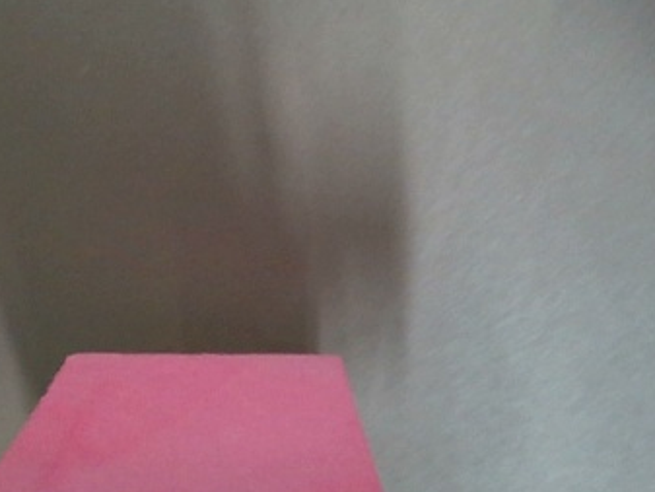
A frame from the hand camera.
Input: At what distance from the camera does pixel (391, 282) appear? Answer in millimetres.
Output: Approx. 177 mm.
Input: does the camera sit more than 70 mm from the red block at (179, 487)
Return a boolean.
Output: True
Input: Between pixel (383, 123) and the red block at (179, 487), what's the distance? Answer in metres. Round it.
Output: Approx. 0.09 m.
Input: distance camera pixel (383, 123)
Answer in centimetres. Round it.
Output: Approx. 17 cm.
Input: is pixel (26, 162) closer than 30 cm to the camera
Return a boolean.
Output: True
